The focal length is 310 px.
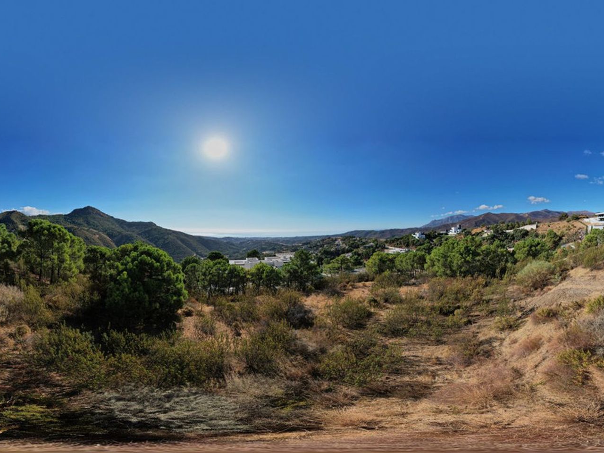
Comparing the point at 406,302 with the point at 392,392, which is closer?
the point at 392,392

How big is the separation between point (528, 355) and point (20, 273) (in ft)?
70.8

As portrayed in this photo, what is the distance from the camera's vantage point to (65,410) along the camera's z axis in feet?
18.8

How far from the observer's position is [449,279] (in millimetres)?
21176

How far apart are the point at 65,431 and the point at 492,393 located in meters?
8.52

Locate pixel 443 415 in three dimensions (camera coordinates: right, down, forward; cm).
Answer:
(274, 375, 634)

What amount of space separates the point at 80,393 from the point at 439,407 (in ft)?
26.1

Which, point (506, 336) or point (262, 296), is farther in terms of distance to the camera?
point (262, 296)

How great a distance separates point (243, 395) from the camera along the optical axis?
274 inches

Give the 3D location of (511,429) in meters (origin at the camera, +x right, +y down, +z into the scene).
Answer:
(3.37, 3.32, 5.31)

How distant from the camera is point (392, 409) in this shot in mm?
6749

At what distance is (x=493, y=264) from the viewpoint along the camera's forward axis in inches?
899

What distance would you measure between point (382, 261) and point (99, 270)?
25.4 m

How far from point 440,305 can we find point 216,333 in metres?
10.7

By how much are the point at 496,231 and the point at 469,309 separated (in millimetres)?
78758

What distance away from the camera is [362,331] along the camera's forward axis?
13.1m

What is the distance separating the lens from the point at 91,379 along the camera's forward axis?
23.4 ft

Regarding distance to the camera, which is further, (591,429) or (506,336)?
(506,336)

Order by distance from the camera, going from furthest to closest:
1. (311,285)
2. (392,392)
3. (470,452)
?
(311,285) → (392,392) → (470,452)

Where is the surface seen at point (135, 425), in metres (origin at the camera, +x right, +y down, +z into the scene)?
(-2.84, 3.37, 5.00)

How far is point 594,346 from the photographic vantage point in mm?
8720

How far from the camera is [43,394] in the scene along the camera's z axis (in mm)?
6592

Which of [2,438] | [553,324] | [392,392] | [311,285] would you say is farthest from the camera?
[311,285]
